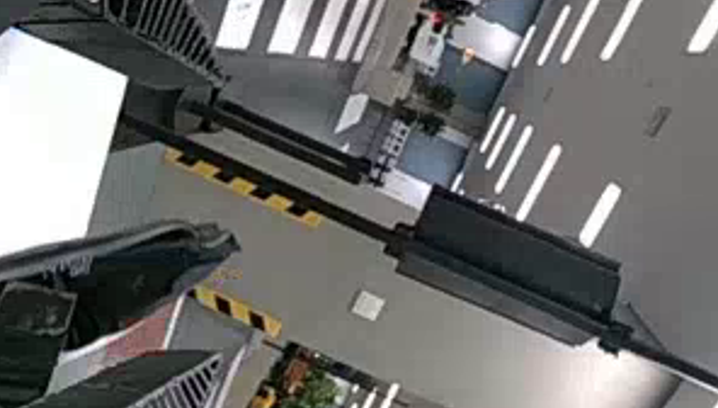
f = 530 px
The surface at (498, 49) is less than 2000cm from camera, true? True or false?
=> True
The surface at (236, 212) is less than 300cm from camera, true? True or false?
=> True
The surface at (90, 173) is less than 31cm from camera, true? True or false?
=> False
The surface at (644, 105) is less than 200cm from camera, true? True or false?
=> False
